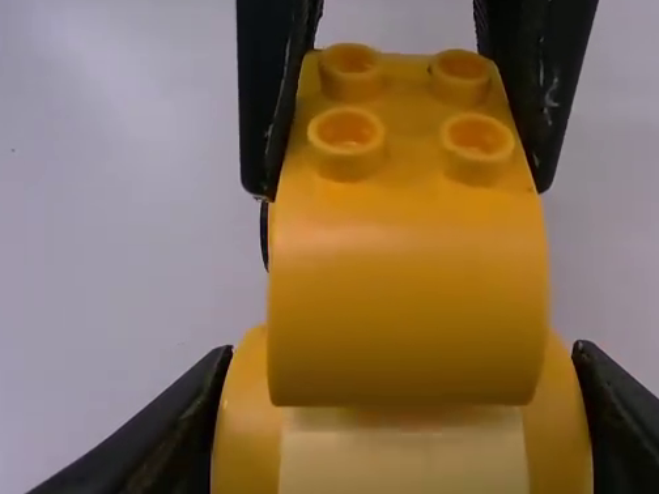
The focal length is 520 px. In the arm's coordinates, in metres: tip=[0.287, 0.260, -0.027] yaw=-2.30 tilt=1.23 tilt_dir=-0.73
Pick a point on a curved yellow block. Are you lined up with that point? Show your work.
Curved yellow block: pixel (405, 305)
Where the gripper would land if lowered straight down: (405, 375)
Offset right in the image ≈ -0.001 m
Offset up in the image ≈ -0.010 m (measured in the arm's xy plane; from this camera angle, the point appears above the landing spot)
Image right, in the arm's axes = (cos(yaw), sin(yaw)) = (cos(-2.30), sin(-2.30)) = (-0.666, -0.746)
Image up, in the arm's axes = (-sin(yaw), cos(yaw)) = (0.746, -0.666)
Move = offset right × image right + offset up × image up = -0.001 × (-0.666, -0.746) + (-0.010) × (0.746, -0.666) = (-0.007, 0.007) m
Target = tip + move = (0.287, 0.260) + (-0.007, 0.007) = (0.280, 0.267) m
Length of the move = √((-0.007)² + 0.007²) = 0.010 m
Lined up (within 0.02 m)? 0.010 < 0.02, so yes
